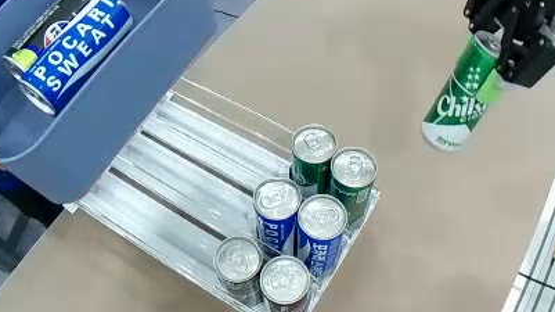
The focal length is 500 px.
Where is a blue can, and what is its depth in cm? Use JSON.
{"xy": [277, 196], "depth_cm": 53.0}
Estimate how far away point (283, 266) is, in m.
0.511
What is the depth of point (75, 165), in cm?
42.6
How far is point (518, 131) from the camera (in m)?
0.703
